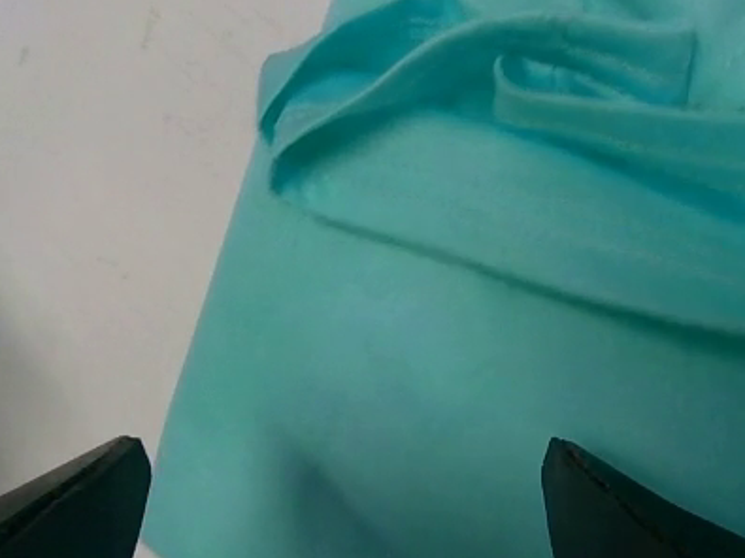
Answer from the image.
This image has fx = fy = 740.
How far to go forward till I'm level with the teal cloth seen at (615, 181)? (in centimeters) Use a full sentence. Only counting the approach direction, the teal cloth seen at (615, 181) is forward of the fingertip plane by 5.1 cm.
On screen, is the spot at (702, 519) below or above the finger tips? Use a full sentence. The spot at (702, 519) appears below the finger tips in the photo.
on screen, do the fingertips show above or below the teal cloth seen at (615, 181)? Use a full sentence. The fingertips appear below the teal cloth seen at (615, 181) in the photo.
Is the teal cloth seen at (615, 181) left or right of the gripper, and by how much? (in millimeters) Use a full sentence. The arm's lateral step to align the jaws with the teal cloth seen at (615, 181) is 58 mm right.
